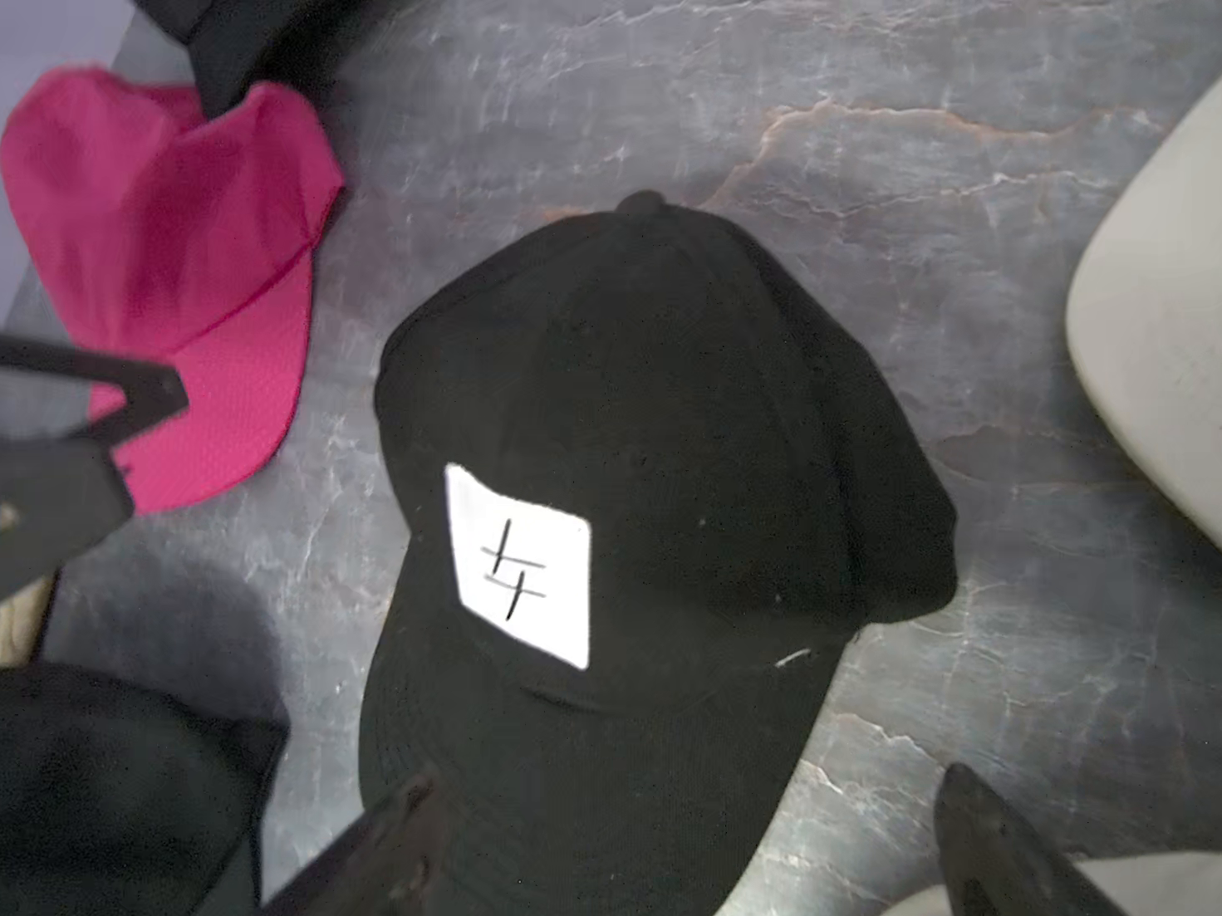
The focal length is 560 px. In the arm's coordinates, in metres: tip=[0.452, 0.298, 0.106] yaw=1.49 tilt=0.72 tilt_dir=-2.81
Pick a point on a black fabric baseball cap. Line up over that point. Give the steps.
Black fabric baseball cap: at (671, 496)
Going straight down, the gripper lands at: (774, 714)
Offset right in the image ≈ -0.012 m
Offset up in the image ≈ 0.054 m
Image right, in the arm's axes = (cos(yaw), sin(yaw)) = (cos(1.49), sin(1.49)) = (0.081, 0.997)
Image up, in the arm's axes = (-sin(yaw), cos(yaw)) = (-0.997, 0.081)
Move = offset right × image right + offset up × image up = -0.012 × (0.081, 0.997) + 0.054 × (-0.997, 0.081) = (-0.055, -0.008) m
Target = tip + move = (0.452, 0.298) + (-0.055, -0.008) = (0.397, 0.290) m
Length of the move = √((-0.055)² + (-0.008)²) = 0.056 m
Already lined up (within 0.02 m)? 0.056 ≥ 0.02, so no
